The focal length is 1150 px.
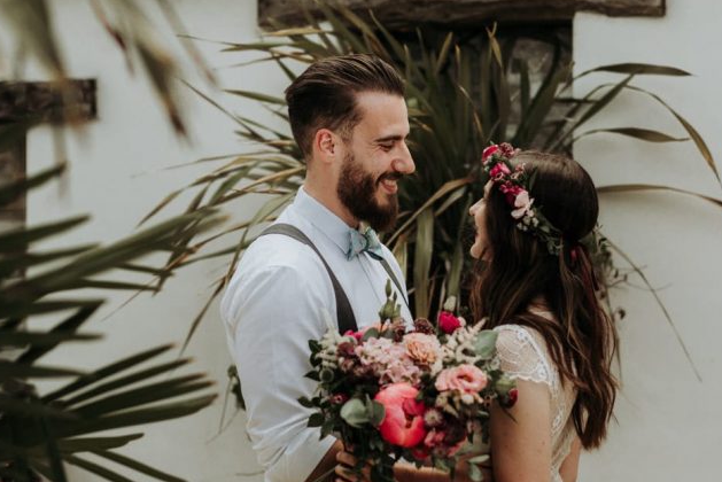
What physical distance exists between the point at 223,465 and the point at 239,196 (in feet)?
3.57

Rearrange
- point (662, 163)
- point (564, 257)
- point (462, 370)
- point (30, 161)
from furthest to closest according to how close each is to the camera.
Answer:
point (30, 161)
point (662, 163)
point (564, 257)
point (462, 370)

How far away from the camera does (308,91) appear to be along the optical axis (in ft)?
8.54

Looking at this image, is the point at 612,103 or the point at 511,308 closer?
the point at 511,308

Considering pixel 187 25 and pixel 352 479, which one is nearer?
pixel 352 479

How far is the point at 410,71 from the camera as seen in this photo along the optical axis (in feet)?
13.5

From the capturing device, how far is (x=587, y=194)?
2.33 meters

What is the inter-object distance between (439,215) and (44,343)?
9.91 ft

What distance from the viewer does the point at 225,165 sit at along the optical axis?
4119mm

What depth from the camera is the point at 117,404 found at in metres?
1.14

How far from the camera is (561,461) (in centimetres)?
242

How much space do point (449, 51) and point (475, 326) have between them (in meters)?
2.56

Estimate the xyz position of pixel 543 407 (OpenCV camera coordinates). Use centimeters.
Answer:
(34, 31, 214)

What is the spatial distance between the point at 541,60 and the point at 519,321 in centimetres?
232

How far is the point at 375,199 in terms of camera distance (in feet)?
8.33

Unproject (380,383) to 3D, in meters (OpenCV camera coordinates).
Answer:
(0.03, 0.25, 2.01)

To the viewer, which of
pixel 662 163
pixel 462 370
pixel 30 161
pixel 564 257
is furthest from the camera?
pixel 30 161

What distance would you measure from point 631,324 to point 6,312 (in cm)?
340

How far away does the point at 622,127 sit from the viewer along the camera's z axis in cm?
410

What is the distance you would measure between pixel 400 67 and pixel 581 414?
2262mm

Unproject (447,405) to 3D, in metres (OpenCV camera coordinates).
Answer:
(0.14, 0.28, 1.93)

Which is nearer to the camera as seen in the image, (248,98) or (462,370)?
(462,370)

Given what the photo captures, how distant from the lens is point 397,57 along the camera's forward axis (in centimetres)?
445
